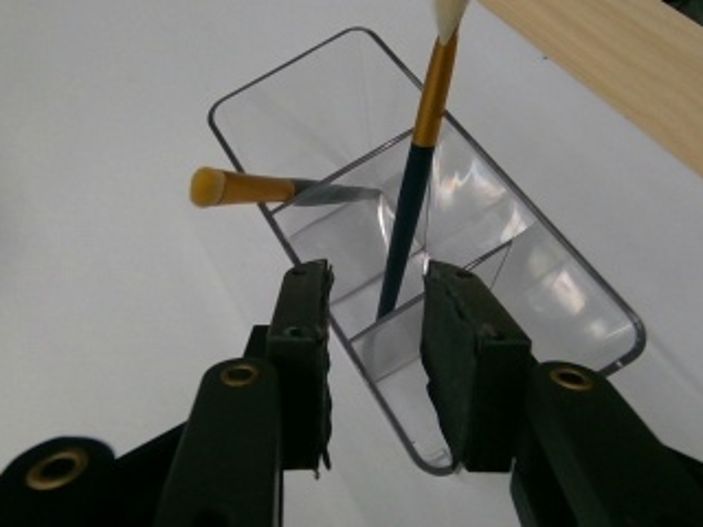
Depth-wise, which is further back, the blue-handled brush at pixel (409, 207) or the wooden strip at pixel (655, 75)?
the wooden strip

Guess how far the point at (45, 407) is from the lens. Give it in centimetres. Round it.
~22 cm

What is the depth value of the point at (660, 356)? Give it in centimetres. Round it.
~21 cm

